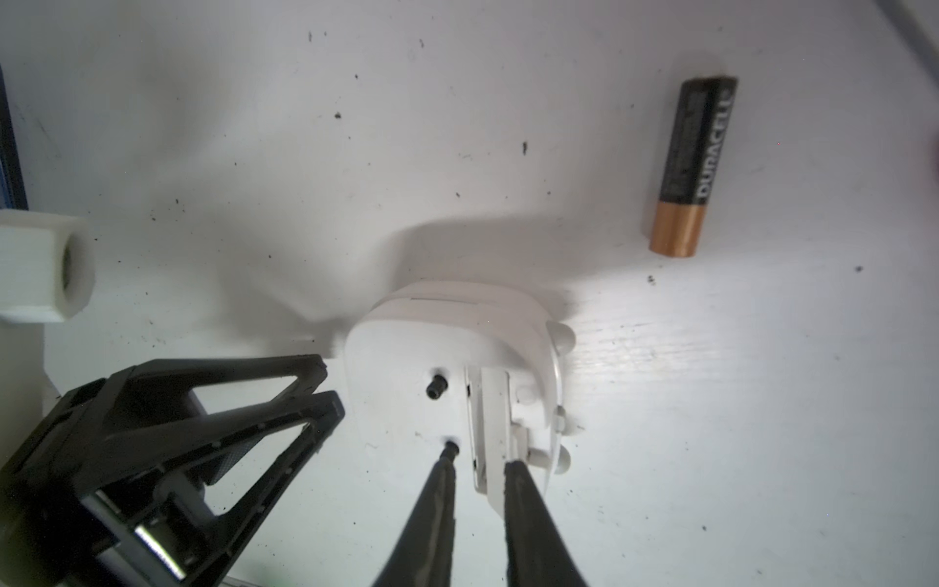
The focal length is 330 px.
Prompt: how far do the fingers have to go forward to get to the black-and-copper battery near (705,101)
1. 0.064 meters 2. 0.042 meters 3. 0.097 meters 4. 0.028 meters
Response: 2

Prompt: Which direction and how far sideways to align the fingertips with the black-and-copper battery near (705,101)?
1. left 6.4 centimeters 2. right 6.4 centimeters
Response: 2

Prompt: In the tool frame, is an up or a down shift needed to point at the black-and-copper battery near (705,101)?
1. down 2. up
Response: 2

